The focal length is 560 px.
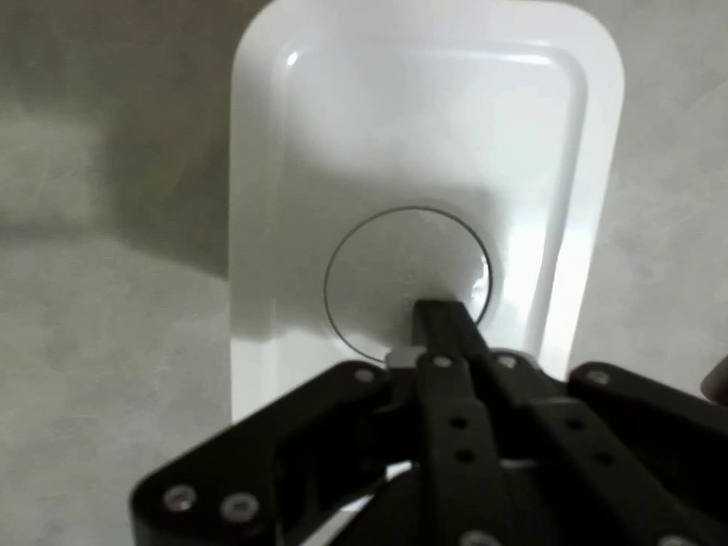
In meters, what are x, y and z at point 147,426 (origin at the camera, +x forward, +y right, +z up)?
(0.356, -0.141, -0.100)

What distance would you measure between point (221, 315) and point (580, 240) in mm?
227

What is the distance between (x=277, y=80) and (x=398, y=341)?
3.41 inches

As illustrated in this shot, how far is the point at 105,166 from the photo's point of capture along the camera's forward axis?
29.6 cm

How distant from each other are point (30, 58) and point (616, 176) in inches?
12.73

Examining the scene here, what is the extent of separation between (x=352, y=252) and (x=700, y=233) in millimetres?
277

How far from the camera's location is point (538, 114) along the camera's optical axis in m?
0.157

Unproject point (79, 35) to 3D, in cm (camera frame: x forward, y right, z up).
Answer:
(27.3, -14.2, 11.8)

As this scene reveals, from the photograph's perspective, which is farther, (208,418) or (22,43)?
(208,418)

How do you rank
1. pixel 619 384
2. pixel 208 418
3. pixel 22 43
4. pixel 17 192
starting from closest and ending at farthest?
pixel 619 384 < pixel 22 43 < pixel 17 192 < pixel 208 418

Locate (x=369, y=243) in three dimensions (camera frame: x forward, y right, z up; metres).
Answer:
(0.169, 0.002, 0.009)

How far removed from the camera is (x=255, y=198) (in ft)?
0.525

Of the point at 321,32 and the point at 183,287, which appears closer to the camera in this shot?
the point at 321,32

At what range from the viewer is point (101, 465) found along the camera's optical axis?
0.362m

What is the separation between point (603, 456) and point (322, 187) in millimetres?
104

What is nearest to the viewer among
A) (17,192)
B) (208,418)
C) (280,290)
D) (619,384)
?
(619,384)

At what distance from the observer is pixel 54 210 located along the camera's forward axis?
0.302 m

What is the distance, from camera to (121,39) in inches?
10.89

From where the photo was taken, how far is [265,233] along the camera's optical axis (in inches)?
6.49

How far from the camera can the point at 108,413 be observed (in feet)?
1.146

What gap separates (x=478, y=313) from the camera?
17.7 centimetres

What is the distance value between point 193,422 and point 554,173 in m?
0.286

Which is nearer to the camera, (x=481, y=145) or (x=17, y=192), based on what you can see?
(x=481, y=145)
